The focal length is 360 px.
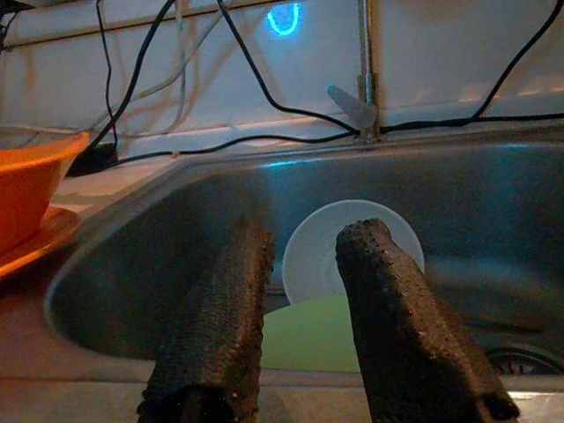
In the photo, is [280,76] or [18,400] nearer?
[18,400]

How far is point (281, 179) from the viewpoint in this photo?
48.0 centimetres

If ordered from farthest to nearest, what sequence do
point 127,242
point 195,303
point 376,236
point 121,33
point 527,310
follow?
point 121,33, point 527,310, point 127,242, point 376,236, point 195,303

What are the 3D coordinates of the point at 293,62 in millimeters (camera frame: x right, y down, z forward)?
(17, -212, 507)

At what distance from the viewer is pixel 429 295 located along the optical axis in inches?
2.65

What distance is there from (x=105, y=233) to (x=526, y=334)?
0.450 m

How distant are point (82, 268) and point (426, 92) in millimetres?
482

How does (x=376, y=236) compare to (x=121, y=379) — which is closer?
(x=376, y=236)

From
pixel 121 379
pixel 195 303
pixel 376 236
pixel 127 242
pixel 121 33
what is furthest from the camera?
pixel 121 33

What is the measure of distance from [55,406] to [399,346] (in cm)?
12.3

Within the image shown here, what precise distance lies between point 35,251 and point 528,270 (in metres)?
0.497

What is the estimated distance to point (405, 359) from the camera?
0.201 ft

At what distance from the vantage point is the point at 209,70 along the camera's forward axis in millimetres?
530

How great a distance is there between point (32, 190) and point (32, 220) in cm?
2.3

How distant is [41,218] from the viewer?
0.825 ft

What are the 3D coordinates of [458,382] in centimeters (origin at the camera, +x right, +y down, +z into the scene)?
(2.8, 2.8, 5.5)

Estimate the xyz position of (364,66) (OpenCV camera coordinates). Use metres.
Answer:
(0.106, -0.181, 0.447)

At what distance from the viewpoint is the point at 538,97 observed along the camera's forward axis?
1.568 feet

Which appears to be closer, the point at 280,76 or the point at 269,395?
the point at 269,395

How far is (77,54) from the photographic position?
54.3cm

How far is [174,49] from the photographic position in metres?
0.522

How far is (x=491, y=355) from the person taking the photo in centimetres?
37.4

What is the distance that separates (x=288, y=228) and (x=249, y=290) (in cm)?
43.0
